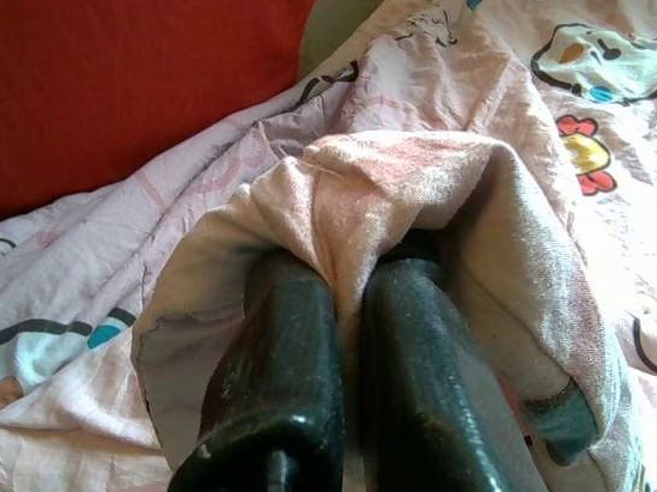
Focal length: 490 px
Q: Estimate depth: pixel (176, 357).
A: 11.9 cm
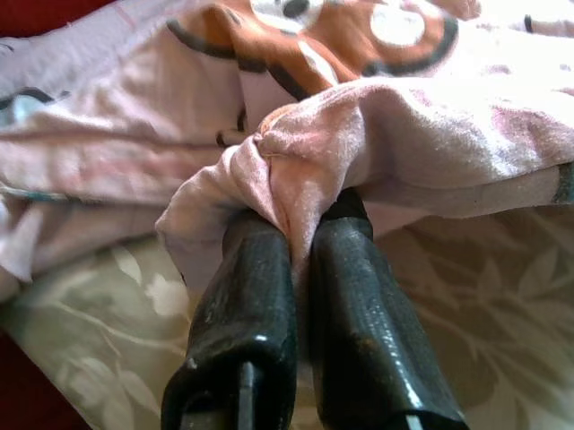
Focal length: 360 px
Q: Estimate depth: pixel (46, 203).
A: 25.7 cm
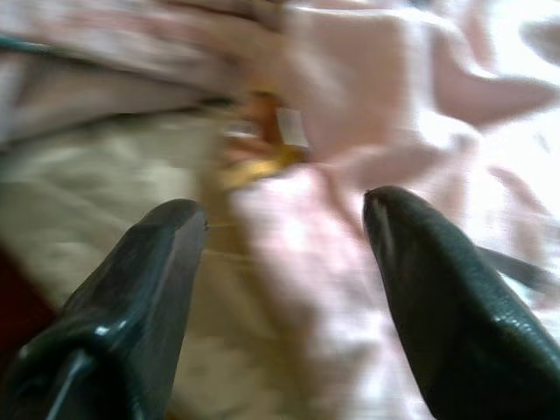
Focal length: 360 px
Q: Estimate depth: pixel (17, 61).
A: 20.7 cm
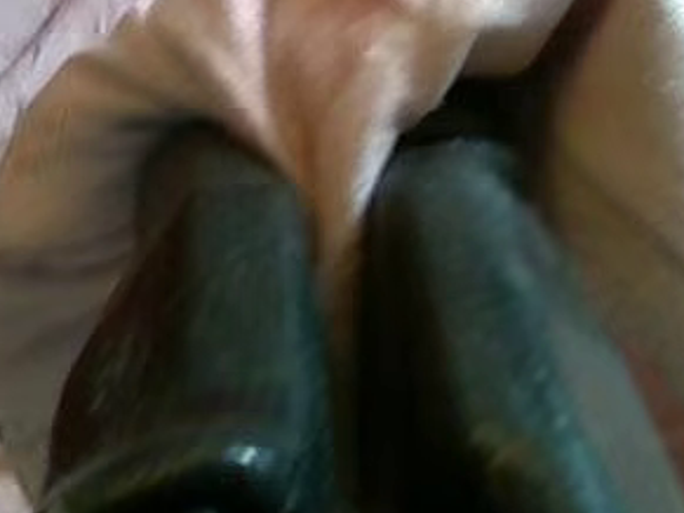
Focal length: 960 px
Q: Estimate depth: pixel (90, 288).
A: 10.7 cm
